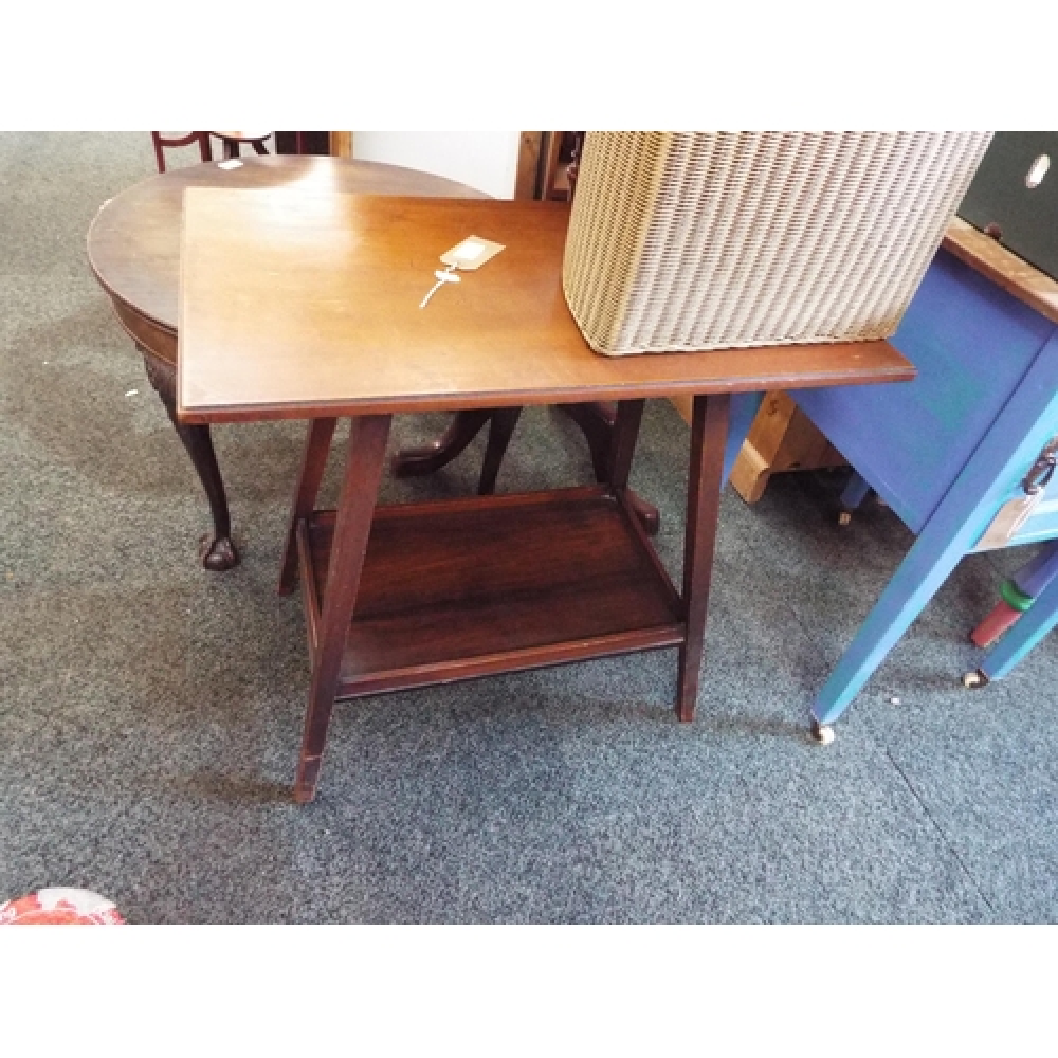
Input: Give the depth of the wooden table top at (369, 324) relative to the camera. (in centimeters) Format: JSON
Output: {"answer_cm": 107.4}
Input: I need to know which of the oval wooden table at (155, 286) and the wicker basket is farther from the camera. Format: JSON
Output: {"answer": "oval wooden table"}
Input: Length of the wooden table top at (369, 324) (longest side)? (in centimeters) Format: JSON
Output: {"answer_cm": 72.7}
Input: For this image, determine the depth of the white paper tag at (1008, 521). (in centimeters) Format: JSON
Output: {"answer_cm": 130.8}
